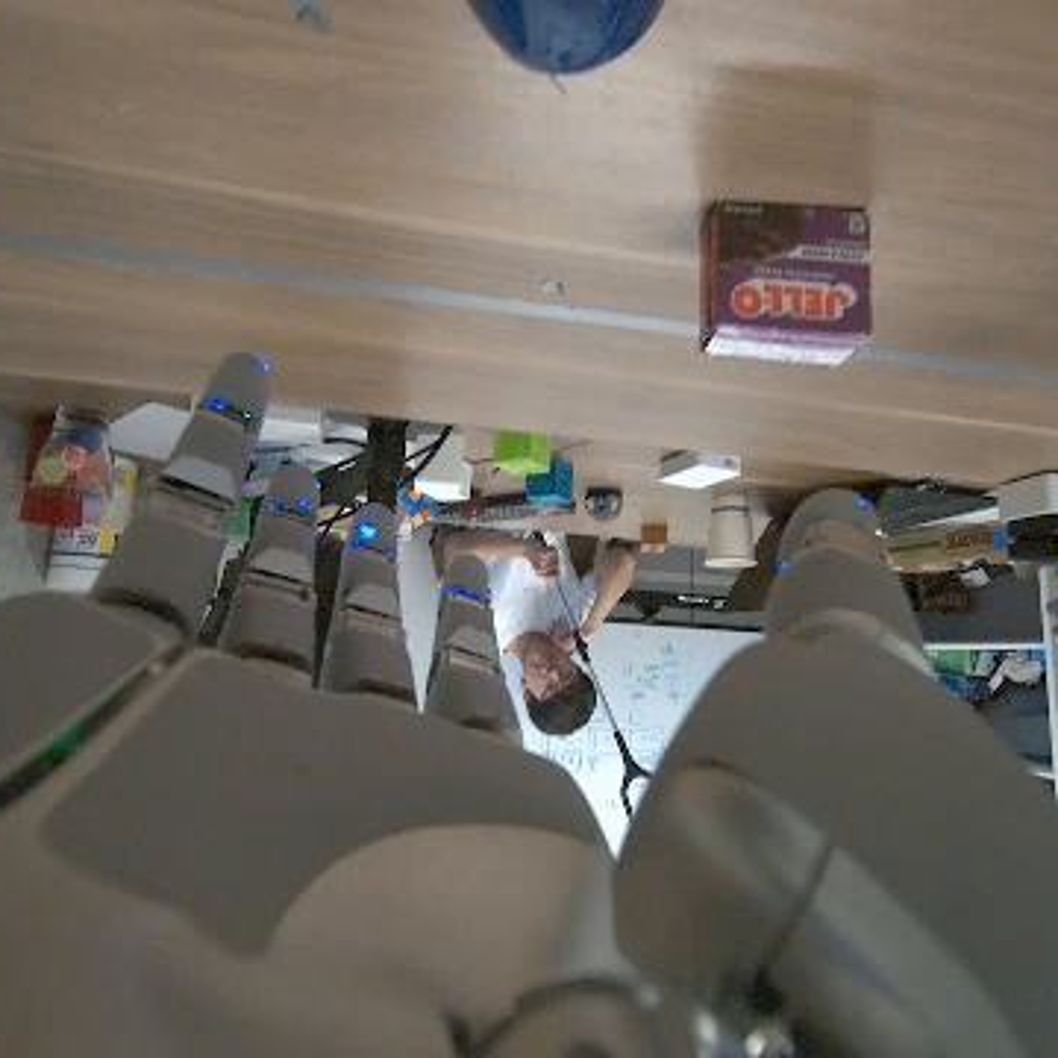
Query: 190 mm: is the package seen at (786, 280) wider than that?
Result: No
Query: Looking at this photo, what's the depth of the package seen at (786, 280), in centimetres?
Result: Approx. 35.9 cm
